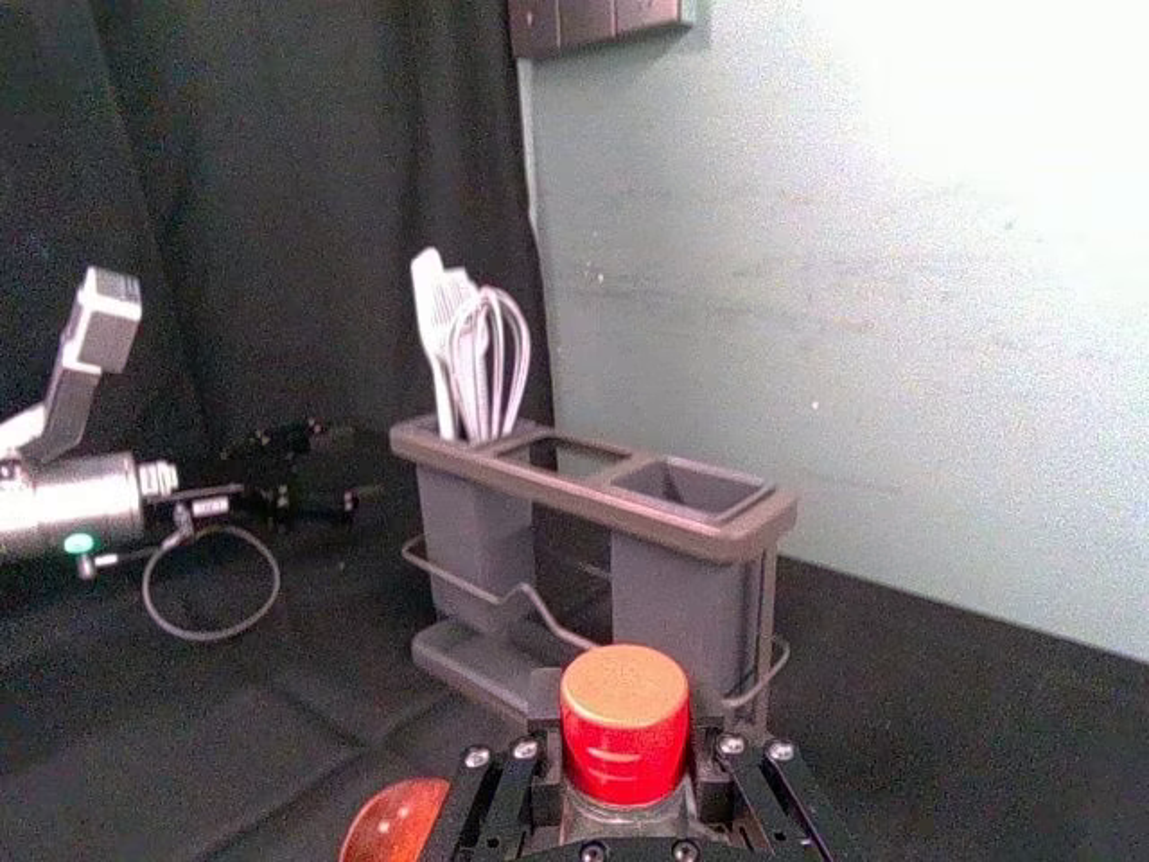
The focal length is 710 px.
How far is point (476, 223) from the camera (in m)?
1.00
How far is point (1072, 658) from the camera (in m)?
0.44
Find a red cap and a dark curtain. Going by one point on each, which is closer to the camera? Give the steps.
Red cap: at (625, 722), depth ≈ 11.5 cm
Dark curtain: at (271, 214), depth ≈ 86.9 cm
Compare the depths: 11.5 < 86.9
Answer: red cap
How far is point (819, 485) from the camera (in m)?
0.87
